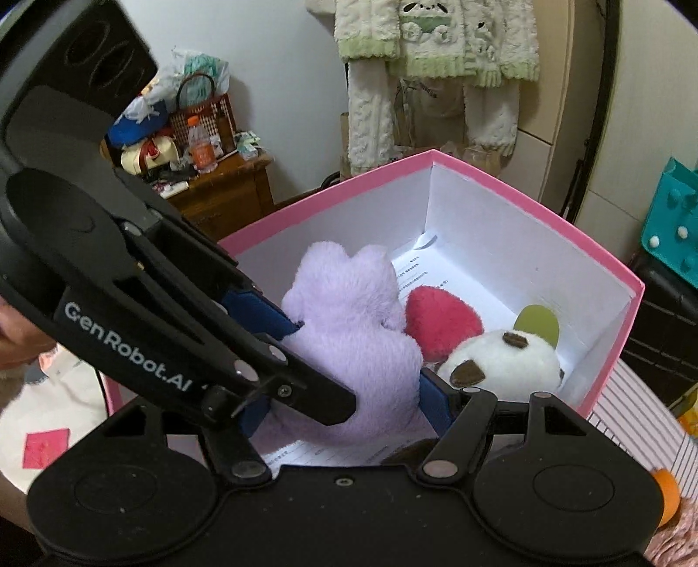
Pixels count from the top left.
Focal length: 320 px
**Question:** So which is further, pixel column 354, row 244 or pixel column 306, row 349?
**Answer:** Pixel column 354, row 244

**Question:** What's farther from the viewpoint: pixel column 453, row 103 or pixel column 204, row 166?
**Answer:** Pixel column 453, row 103

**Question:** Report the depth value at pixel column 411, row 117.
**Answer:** About 45.4 in

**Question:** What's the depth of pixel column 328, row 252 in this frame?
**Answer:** About 6.1 in

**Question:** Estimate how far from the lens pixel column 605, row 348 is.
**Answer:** About 5.8 in

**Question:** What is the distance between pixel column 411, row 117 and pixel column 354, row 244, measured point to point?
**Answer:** About 45.9 in

